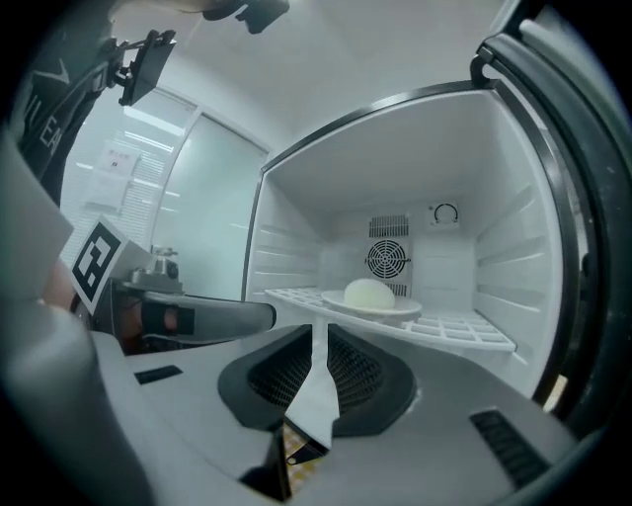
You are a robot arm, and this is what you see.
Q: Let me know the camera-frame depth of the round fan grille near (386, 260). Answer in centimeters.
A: It's roughly 29.5 cm from the lens.
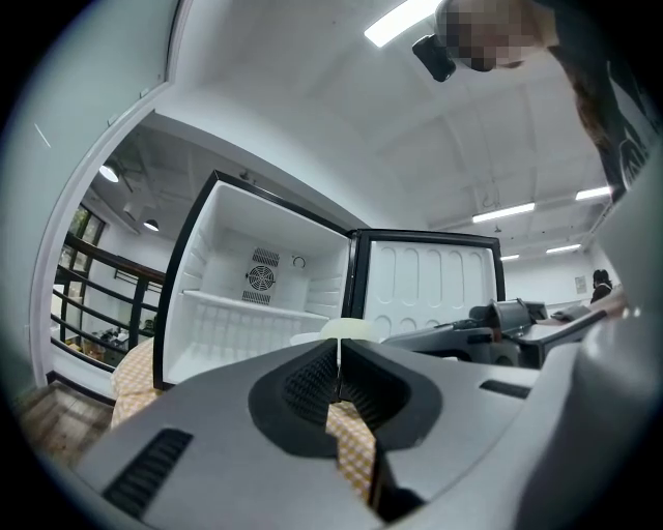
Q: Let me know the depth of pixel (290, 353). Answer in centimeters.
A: It's roughly 8.2 cm from the lens.
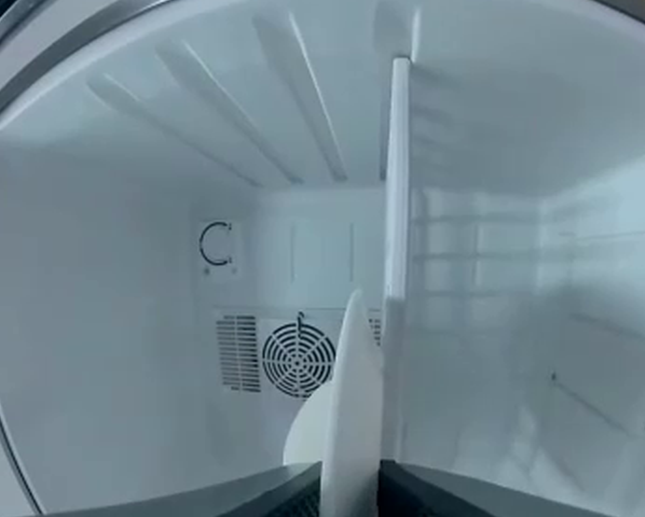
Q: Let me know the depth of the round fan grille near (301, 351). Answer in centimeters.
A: It's roughly 27.0 cm from the lens.
